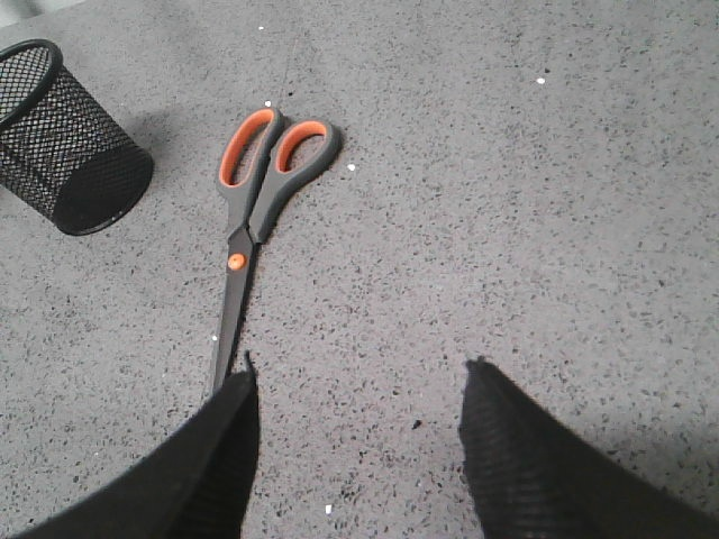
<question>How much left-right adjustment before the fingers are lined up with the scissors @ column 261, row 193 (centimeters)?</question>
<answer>Left 5.9cm.</answer>
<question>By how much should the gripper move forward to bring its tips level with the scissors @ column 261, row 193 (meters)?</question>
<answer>0.227m.</answer>
